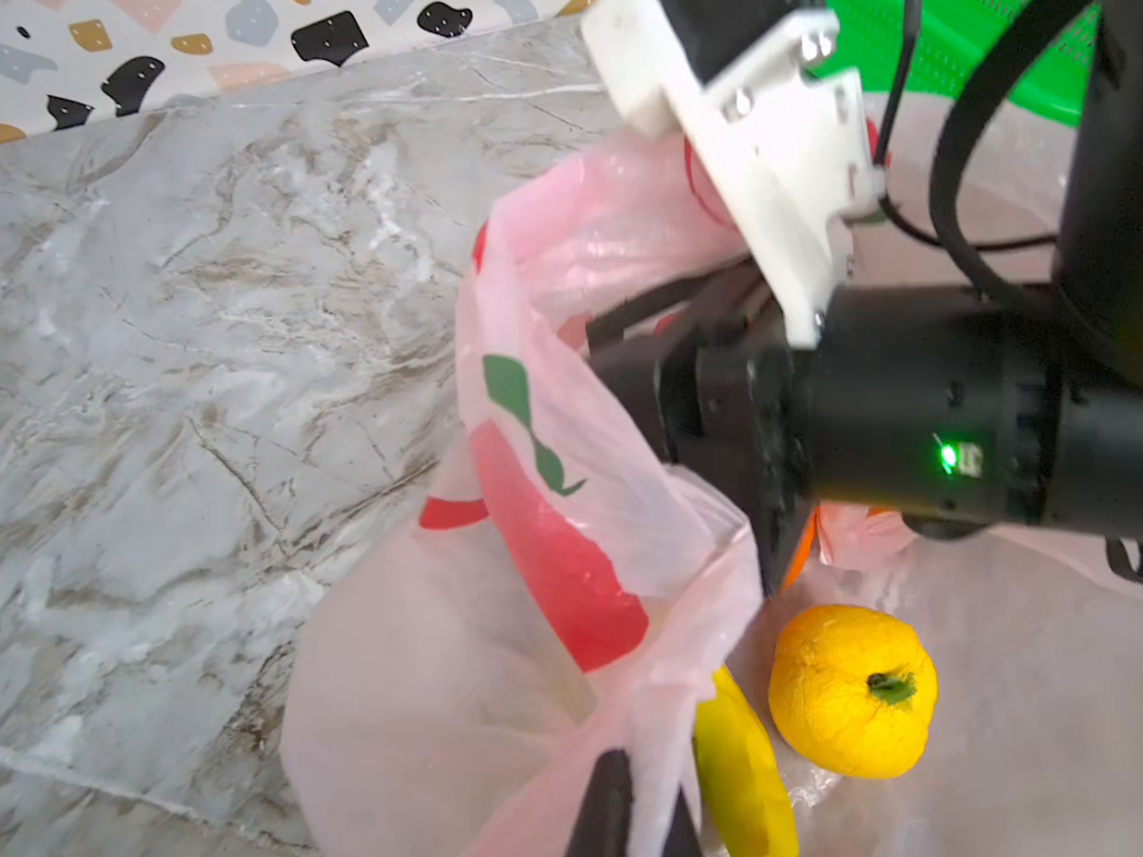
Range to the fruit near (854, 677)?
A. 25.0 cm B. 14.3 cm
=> A
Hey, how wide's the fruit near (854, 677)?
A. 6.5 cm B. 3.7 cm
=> A
